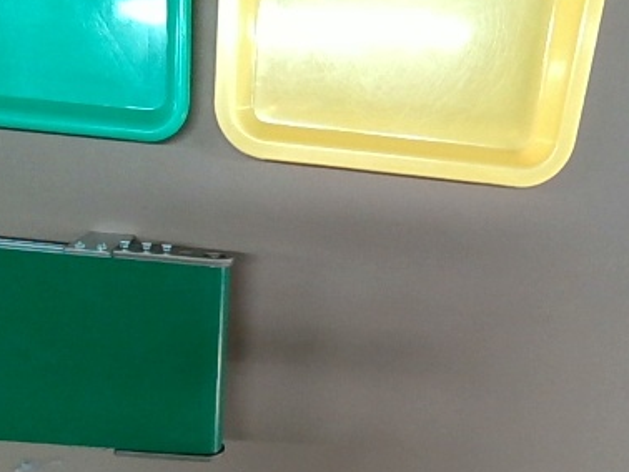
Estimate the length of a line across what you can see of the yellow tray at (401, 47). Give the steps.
Actual size ≈ 26.3 cm
Edges: (218, 54), (591, 54)
Size in the image = 591 - 218 = 373 px
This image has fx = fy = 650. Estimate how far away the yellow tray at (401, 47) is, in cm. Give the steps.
Depth = focal length × actual size / size in the image = 650 × 26.3 / 373 = 45.8 cm
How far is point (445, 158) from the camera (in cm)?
48.2
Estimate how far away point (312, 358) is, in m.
0.55
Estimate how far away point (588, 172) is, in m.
0.51
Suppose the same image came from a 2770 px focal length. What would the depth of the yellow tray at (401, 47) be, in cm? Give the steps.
Depth = focal length × actual size / size in the image = 2770 × 26.3 / 373 = 195.3 cm
